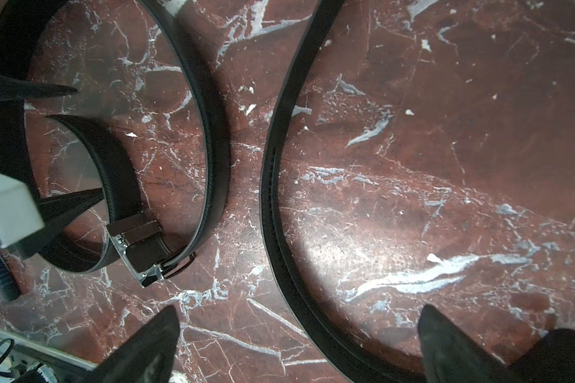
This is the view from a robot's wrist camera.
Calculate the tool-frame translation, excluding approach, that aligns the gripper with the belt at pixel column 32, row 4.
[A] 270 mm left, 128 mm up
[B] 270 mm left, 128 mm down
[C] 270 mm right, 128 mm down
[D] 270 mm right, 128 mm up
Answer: A
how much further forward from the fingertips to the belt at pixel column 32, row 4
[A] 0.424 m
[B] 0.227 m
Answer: B
